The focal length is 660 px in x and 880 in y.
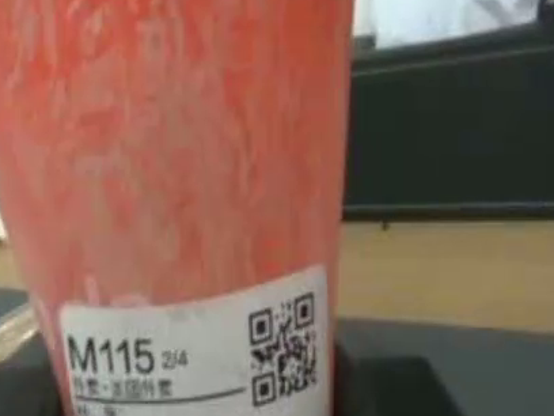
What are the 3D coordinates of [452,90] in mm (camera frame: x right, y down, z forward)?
(121, -61, 516)

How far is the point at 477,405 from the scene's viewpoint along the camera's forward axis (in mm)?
326

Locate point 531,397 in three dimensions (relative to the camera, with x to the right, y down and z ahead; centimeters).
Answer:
(11.4, 6.6, 32.7)

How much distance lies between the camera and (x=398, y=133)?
1.764 feet

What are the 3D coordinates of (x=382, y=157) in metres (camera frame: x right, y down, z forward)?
(0.078, -0.028, 0.547)

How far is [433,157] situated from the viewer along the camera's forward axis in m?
0.54

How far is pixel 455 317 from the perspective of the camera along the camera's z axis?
0.41m

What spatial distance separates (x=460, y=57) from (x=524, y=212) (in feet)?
0.32

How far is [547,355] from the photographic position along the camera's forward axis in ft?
1.18

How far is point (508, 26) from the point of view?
52.9 cm

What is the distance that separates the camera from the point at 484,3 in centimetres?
54.5

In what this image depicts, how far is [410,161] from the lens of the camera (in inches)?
21.30

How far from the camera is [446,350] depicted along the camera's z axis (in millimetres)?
374
